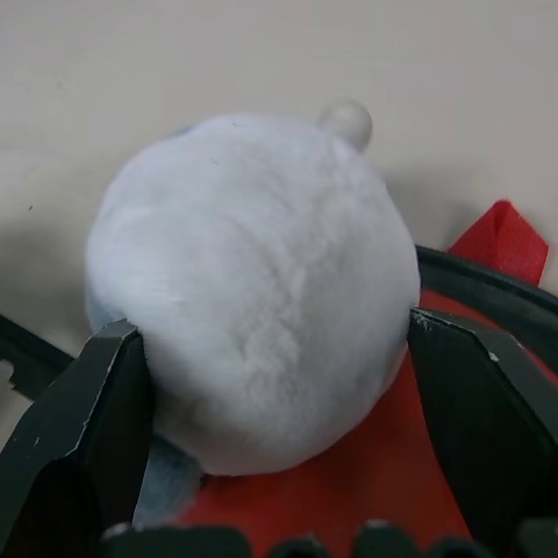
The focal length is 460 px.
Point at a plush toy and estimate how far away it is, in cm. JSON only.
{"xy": [251, 243], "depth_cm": 8.2}
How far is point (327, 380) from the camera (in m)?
0.084
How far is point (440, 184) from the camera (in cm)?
15.8
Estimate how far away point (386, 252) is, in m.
0.092
